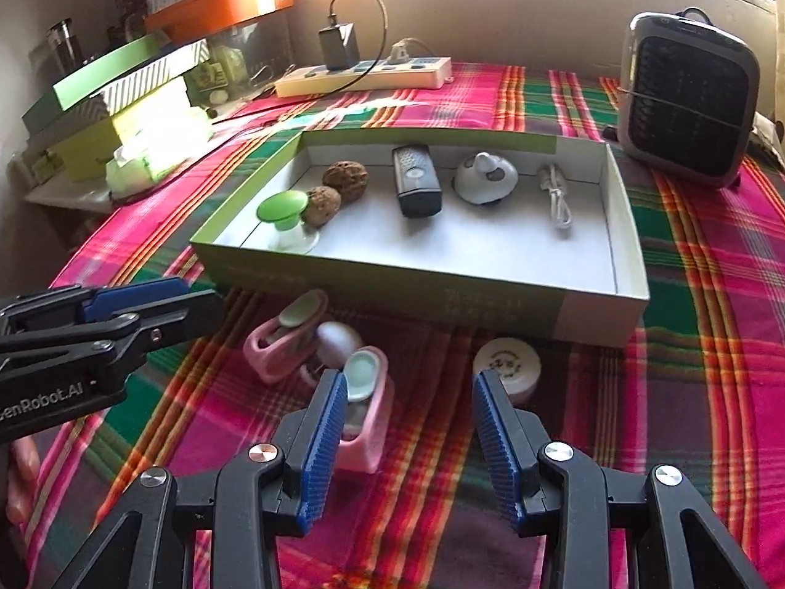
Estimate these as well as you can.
(1) Should the small heater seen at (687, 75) be slid right or left to be centred horizontally, assuming the camera doesn't move?
Solution: left
(2) To place the box seen at (445, 278) at the black remote, would a person move it down or up in the picture?
Solution: up
(3) From what you can see, is the black remote narrow enough to fit between fingers opened to 4.4 cm?
Solution: yep
(4) What displacement of the small heater seen at (687, 75), in camera-frame left/right, up/down and forward/back, would make it coincide with the box seen at (445, 278)? Give it in cm. Count left and down and forward as positive.
Solution: (19, 15, -3)
(5) If the robot picked up the black remote, which horizontal direction would it need to carry it to reach the small heater?
Solution: right
